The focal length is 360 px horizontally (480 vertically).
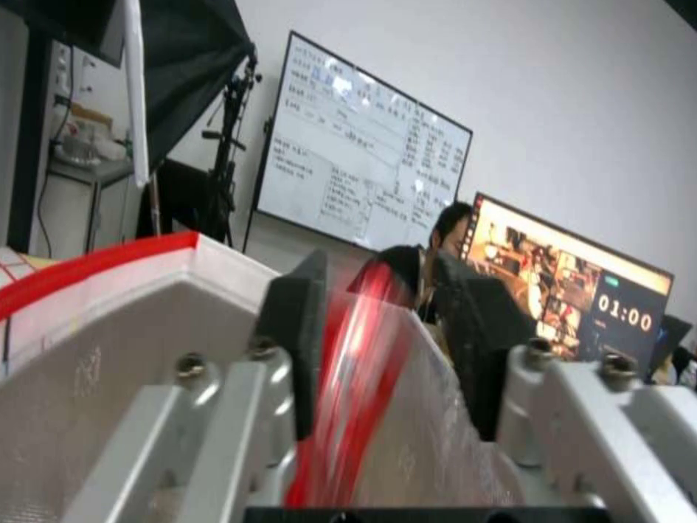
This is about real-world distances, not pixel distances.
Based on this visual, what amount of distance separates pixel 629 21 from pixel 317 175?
2823mm

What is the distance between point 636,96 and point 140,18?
12.559ft

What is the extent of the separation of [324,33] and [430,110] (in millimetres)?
822

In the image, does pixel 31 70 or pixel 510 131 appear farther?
pixel 510 131

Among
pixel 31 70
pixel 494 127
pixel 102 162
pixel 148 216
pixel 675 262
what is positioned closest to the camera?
pixel 31 70

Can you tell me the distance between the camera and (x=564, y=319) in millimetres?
1132

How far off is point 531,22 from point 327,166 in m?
1.79

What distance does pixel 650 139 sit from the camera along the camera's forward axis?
3254 mm

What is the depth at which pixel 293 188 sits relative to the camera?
232.8 centimetres

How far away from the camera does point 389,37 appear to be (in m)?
2.39

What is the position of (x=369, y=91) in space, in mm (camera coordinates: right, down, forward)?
(132, -849, 2353)

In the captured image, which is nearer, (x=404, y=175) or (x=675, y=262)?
(x=404, y=175)

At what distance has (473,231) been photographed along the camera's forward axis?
3.987 ft

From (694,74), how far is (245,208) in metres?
4.11

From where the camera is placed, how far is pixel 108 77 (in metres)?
1.92

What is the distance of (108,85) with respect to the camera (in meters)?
1.94

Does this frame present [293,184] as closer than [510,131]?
Yes

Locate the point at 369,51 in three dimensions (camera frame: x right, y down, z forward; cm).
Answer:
(13.9, -105.7, 237.3)

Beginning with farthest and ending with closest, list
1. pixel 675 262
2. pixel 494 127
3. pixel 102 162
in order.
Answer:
pixel 675 262 → pixel 494 127 → pixel 102 162

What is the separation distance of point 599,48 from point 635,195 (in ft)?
3.79

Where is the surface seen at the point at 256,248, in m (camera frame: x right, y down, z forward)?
(-0.660, -0.073, 2.527)

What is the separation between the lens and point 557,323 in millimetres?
1136

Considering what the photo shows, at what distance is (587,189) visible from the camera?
3140 mm
